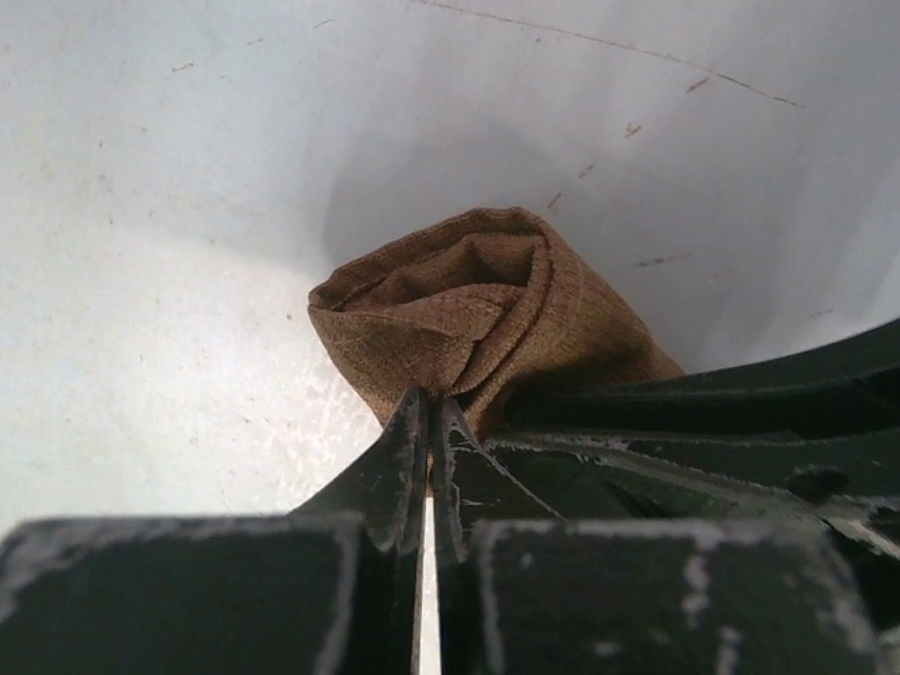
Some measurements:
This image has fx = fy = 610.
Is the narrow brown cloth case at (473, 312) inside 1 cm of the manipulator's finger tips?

no

